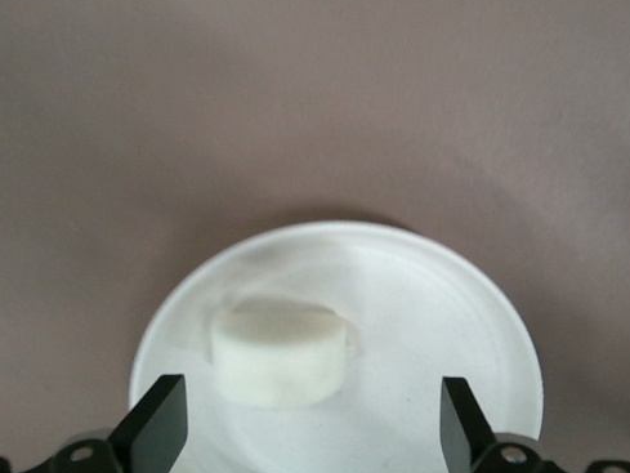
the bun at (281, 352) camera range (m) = 0.233
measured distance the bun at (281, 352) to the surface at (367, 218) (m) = 0.074
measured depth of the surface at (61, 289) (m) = 0.252
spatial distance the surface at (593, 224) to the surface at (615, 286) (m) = 0.036
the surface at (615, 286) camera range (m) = 0.244
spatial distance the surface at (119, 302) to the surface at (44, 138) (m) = 0.084
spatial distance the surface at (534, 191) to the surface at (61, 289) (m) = 0.235
